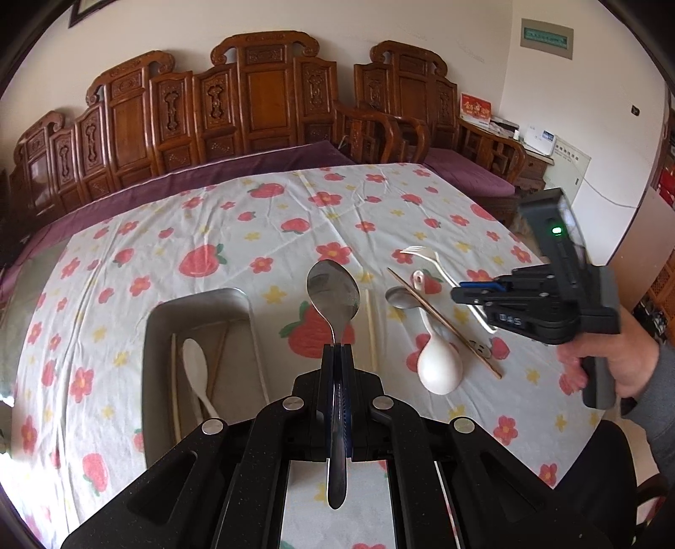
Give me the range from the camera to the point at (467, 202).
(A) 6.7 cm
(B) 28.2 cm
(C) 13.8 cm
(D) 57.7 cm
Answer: (D) 57.7 cm
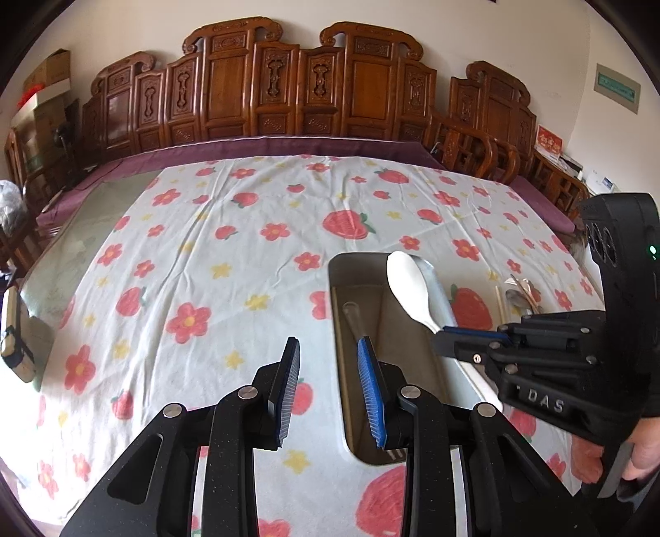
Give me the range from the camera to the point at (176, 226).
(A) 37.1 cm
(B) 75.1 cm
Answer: (A) 37.1 cm
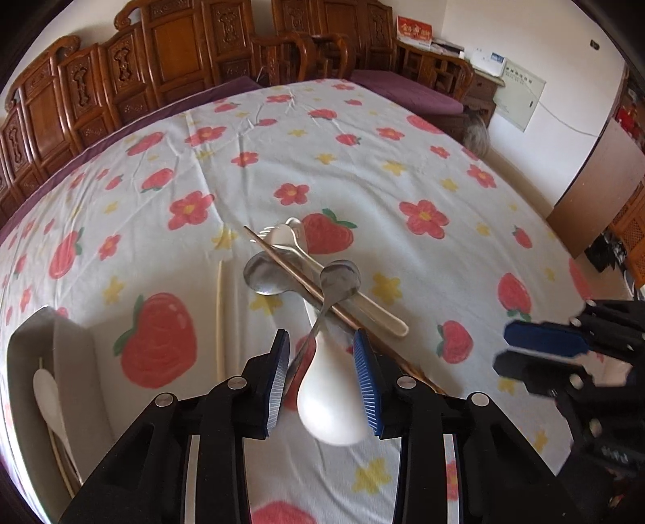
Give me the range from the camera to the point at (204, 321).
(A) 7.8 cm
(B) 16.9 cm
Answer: (B) 16.9 cm
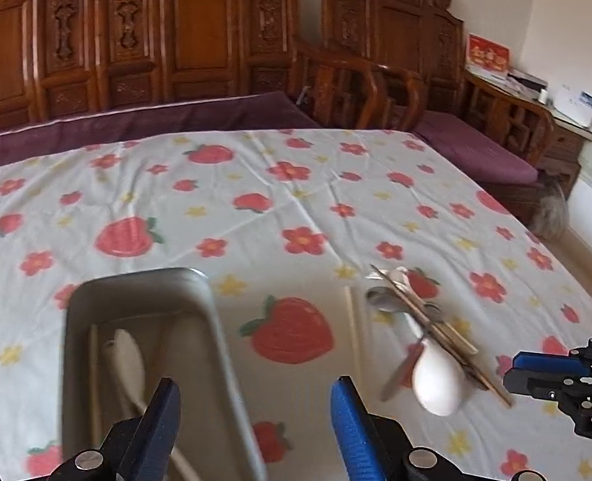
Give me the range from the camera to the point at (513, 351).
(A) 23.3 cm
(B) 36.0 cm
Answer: (B) 36.0 cm
